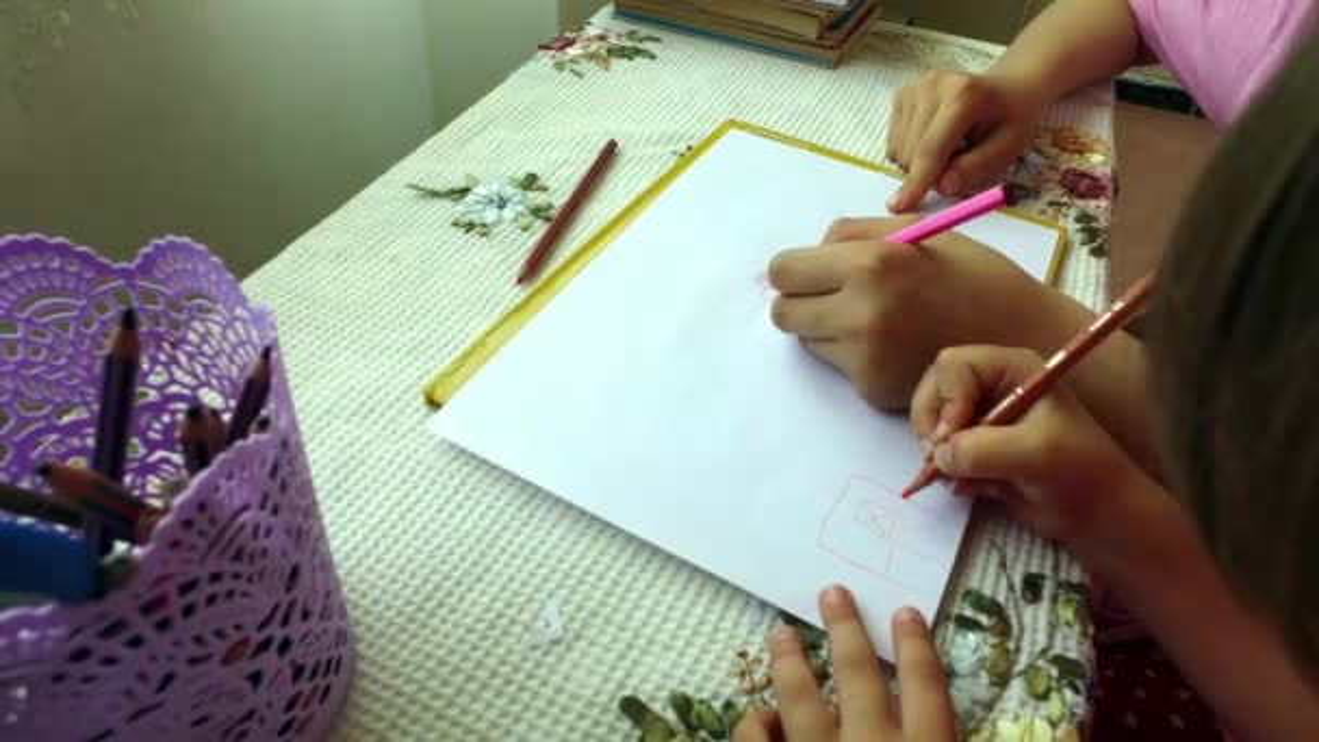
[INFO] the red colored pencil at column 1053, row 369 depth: 685 mm.
